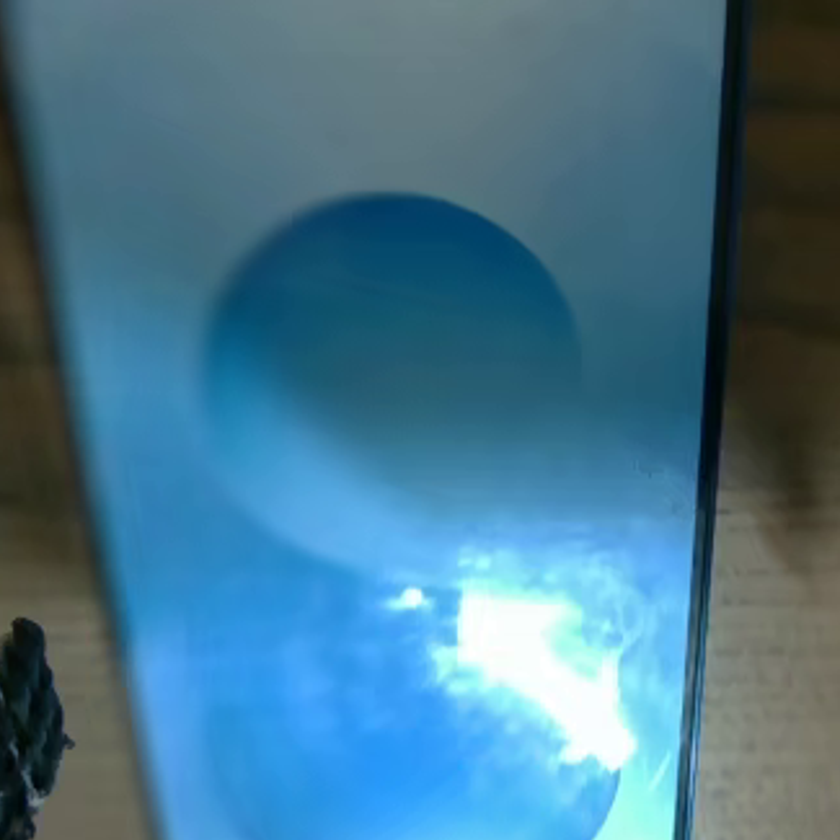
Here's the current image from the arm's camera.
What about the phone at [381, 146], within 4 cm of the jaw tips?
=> no
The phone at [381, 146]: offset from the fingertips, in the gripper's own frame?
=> 0.8 cm to the left, 5.7 cm up and 2.5 cm forward
